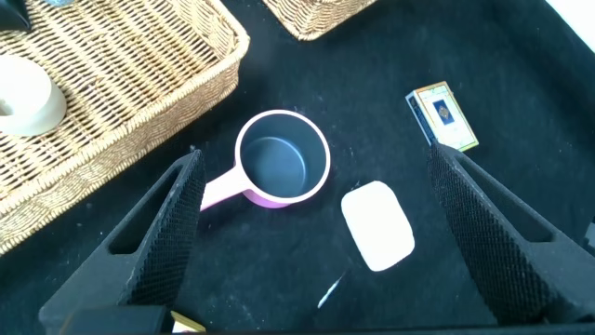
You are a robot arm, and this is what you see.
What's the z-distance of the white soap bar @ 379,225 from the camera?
approx. 12.2 inches

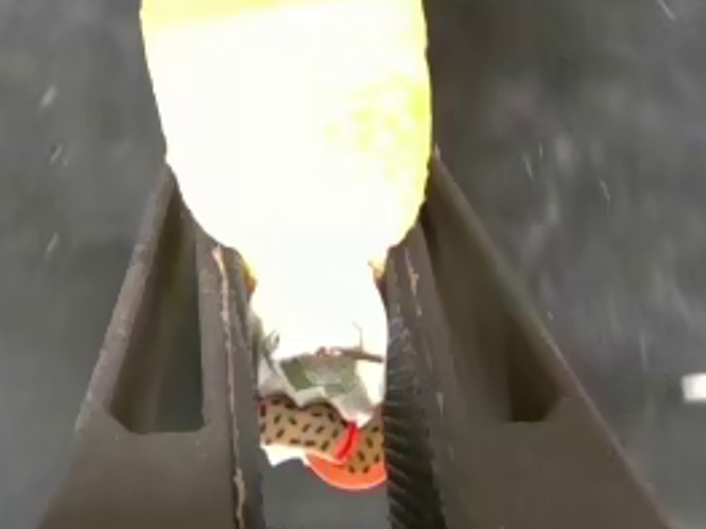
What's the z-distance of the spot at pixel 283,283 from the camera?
approx. 3.6 inches

